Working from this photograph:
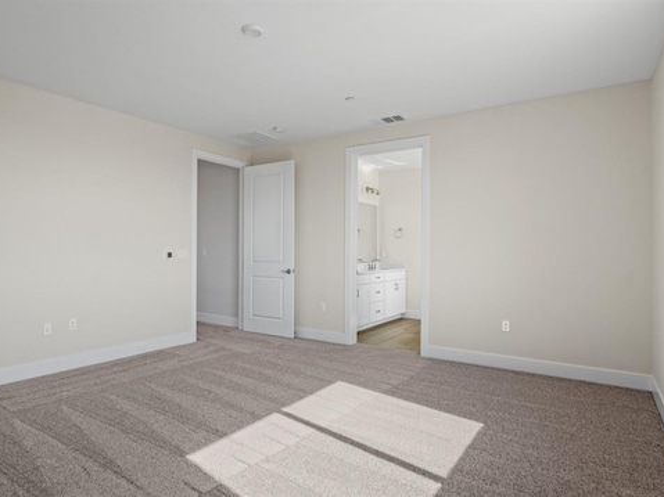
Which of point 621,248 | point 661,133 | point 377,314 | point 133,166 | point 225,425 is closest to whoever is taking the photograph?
point 225,425

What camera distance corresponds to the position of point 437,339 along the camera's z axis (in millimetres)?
4843

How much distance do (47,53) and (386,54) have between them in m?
2.57

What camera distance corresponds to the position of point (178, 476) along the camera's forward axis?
7.06 feet

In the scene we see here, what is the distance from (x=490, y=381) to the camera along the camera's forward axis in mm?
3989

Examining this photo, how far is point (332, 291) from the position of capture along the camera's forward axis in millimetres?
5644

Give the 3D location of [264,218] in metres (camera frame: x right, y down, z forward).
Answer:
(-0.98, -0.44, 6.05)

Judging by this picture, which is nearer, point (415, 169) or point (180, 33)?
point (180, 33)

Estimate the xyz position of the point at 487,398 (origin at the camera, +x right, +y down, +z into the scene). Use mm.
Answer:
(1240, 1205, 3529)

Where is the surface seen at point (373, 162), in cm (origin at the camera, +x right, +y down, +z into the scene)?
(70, -148, 738)

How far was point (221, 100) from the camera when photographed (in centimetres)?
417

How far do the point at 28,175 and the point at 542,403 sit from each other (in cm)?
483

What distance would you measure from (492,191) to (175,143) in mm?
3741

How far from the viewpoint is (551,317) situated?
4.25 m

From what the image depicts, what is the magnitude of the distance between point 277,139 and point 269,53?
2.53m

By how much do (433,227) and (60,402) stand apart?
393 centimetres

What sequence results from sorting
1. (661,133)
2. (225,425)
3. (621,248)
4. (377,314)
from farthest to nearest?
(377,314)
(621,248)
(661,133)
(225,425)

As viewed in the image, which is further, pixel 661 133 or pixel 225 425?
pixel 661 133

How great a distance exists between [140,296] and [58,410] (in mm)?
1918

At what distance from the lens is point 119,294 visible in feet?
14.9

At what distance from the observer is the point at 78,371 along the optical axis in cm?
395

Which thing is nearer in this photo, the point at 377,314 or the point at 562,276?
the point at 562,276

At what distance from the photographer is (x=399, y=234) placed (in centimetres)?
804
